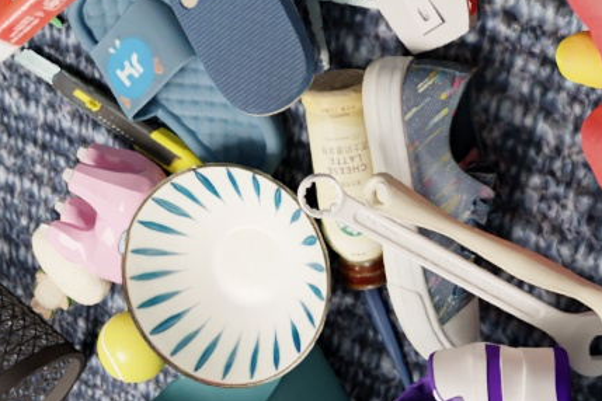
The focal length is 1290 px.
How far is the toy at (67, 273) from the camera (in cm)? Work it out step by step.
Edge pixels: (46, 224), (46, 317)
Actual size across the line of sight ≈ 8.3 cm
Size in pixels = 317 - 224 = 93 px
Depth = focal length * actual size / size in pixels = 1290 * 8.3 / 93 = 115.1 cm
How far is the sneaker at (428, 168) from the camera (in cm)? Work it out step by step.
Edge pixels: (415, 57), (453, 347)
Actual size across the line of sight ≈ 20.8 cm
Size in pixels = sqrt((453 - 415)^2 + (347 - 57)^2) = 292 px
Depth = focal length * actual size / size in pixels = 1290 * 20.8 / 292 = 91.9 cm
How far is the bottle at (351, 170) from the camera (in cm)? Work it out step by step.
Edge pixels: (330, 69), (355, 289)
Actual size across the line of sight ≈ 16.5 cm
Size in pixels = sqrt((355 - 330)^2 + (289 - 69)^2) = 221 px
Depth = focal length * actual size / size in pixels = 1290 * 16.5 / 221 = 96.3 cm
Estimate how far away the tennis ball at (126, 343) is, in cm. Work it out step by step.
Edge pixels: (109, 318), (152, 378)
Actual size across the line of sight ≈ 6.6 cm
Size in pixels = sqrt((152 - 109)^2 + (378 - 318)^2) = 74 px
Depth = focal length * actual size / size in pixels = 1290 * 6.6 / 74 = 115.1 cm
